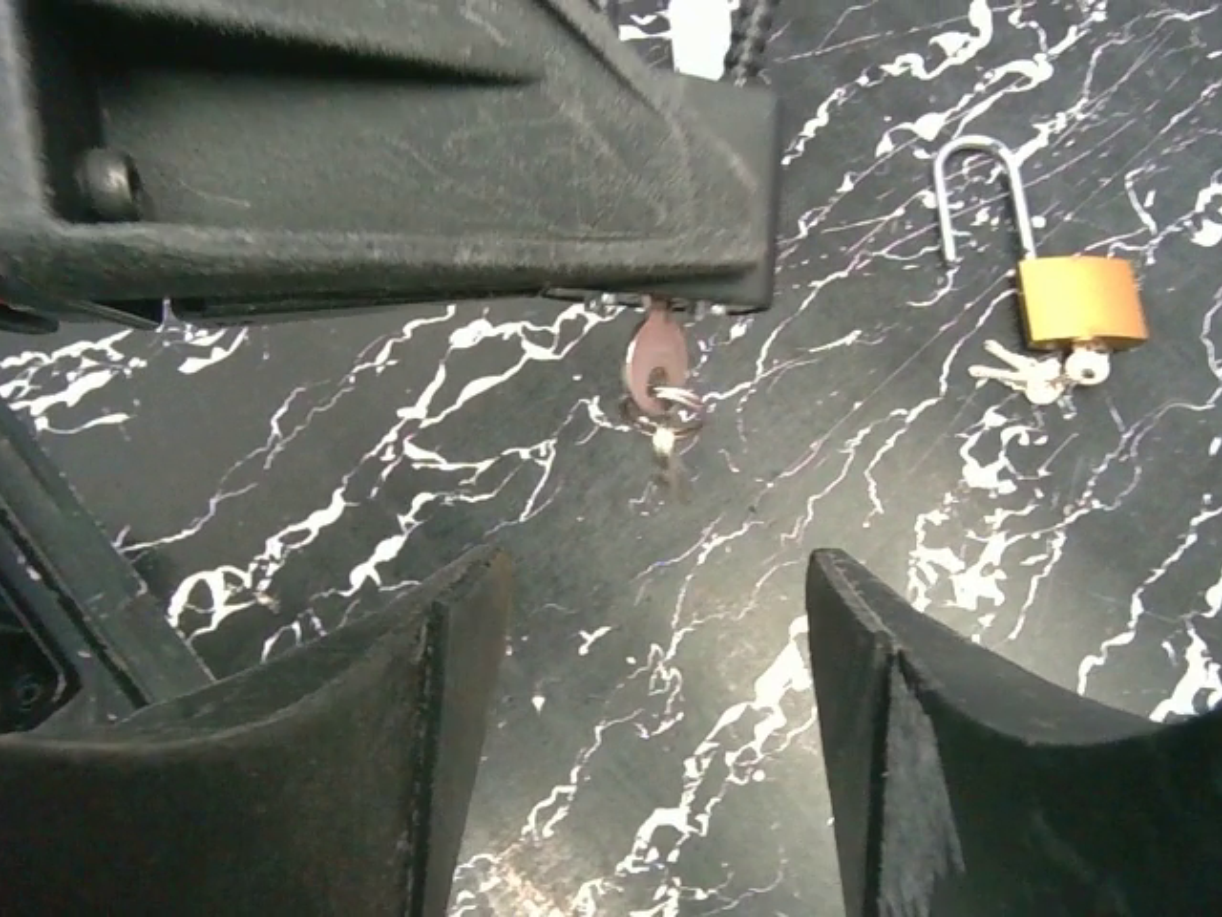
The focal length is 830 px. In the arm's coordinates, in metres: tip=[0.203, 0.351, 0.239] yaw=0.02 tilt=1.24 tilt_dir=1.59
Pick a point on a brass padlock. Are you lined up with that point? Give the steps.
Brass padlock: pixel (1079, 291)
Going straight down, the gripper lands at: (676, 691)
Gap right in the image: about 0.200 m
Gap up in the image: about 0.184 m
Image right, in the arm's axes = (cos(yaw), sin(yaw)) = (cos(0.02), sin(0.02)) = (1.000, 0.020)
Image up, in the arm's axes = (-sin(yaw), cos(yaw)) = (-0.020, 1.000)
Move = gap right * image right + gap up * image up = 0.200 * (1.000, 0.020) + 0.184 * (-0.020, 1.000) = (0.196, 0.188) m
New position = tip + move = (0.203, 0.351) + (0.196, 0.188) = (0.399, 0.539) m
Distance to move = sqrt(0.196^2 + 0.188^2) = 0.272 m
Lined up (within 0.02 m)? 0.272 >= 0.02, so no
